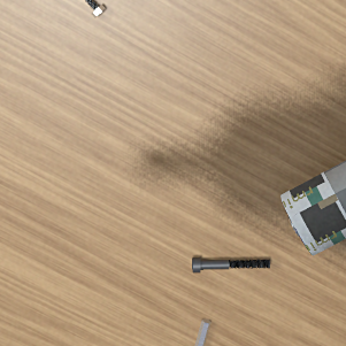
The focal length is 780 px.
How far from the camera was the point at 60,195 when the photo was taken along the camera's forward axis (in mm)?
311

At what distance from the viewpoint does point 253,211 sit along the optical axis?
0.311 m

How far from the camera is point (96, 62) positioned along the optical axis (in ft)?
0.962

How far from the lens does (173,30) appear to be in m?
0.288

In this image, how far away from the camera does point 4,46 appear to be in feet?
0.958

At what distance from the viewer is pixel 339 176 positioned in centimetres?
28.6

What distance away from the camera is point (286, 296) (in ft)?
1.059
